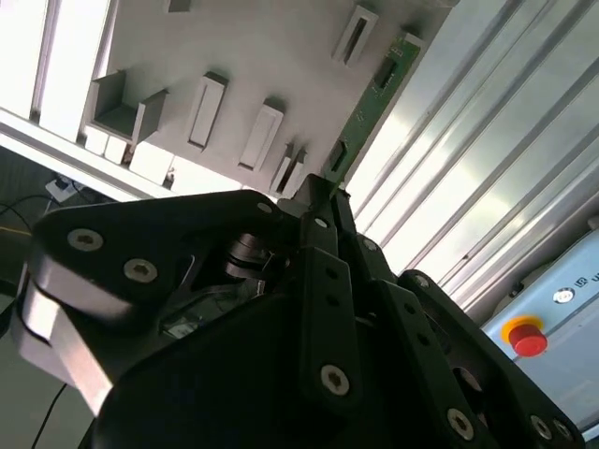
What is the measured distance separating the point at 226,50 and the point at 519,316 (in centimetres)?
33.7

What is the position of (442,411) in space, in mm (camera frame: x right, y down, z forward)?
(26, 34, 66)

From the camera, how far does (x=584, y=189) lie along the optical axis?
1.021 ft

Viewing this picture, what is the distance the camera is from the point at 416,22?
249 millimetres

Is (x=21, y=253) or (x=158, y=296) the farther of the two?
(x=21, y=253)

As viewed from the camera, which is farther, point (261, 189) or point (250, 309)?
point (261, 189)

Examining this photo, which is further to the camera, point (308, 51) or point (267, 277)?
point (308, 51)

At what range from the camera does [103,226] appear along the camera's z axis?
0.250 ft

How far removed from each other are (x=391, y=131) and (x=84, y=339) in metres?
0.274

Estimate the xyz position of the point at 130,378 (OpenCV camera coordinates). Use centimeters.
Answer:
(-2.5, 2.3, 5.5)

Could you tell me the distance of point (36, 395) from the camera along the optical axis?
1373 mm

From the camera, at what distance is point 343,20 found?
251 millimetres

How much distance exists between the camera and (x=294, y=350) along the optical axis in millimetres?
69

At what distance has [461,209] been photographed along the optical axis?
32.9cm

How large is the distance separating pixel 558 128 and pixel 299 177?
0.681 ft

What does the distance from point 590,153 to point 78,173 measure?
0.436m

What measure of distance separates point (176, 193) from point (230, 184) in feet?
0.171

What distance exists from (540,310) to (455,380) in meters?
0.318

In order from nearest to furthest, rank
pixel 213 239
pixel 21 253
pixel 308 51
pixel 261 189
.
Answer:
pixel 213 239 → pixel 308 51 → pixel 261 189 → pixel 21 253

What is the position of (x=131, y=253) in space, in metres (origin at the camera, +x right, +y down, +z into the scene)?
(-0.033, 0.006, 0.074)

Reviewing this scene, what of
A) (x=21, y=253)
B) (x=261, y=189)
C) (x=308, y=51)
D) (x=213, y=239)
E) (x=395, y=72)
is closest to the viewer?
(x=213, y=239)

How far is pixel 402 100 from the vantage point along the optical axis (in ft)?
0.931

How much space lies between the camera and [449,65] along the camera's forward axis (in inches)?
10.58
